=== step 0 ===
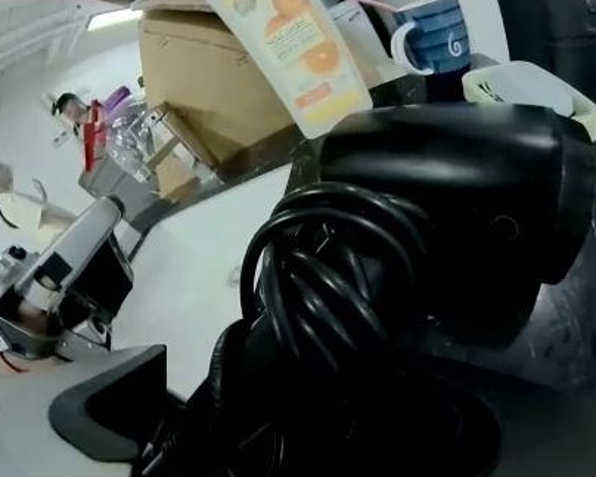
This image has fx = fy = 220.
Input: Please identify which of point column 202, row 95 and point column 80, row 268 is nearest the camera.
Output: point column 80, row 268
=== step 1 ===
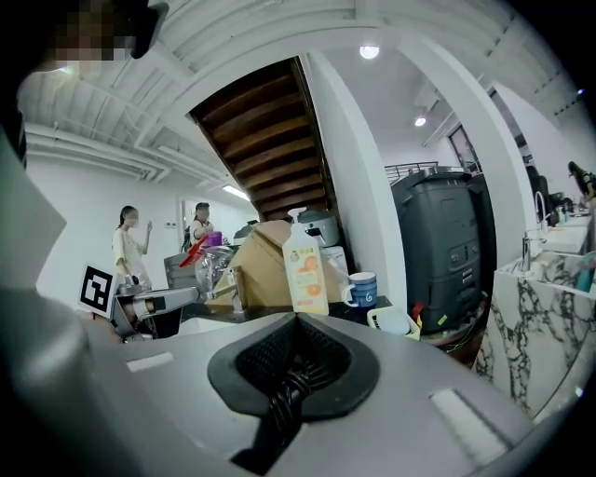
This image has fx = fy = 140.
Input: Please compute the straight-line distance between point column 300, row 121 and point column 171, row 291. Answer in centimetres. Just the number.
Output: 189
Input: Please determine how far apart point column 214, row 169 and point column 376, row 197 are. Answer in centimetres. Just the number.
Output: 254
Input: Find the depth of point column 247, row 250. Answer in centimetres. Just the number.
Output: 48
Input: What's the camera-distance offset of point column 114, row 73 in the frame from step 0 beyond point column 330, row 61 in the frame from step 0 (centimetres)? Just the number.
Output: 156
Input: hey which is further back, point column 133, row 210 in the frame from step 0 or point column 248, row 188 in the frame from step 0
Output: point column 133, row 210 in the frame from step 0
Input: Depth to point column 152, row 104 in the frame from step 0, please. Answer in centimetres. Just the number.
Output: 33
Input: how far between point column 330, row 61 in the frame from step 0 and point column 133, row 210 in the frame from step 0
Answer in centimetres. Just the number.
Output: 96
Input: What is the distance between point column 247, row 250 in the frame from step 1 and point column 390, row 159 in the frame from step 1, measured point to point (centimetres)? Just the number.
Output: 584
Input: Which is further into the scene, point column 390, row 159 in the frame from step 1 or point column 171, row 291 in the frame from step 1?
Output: point column 390, row 159 in the frame from step 1
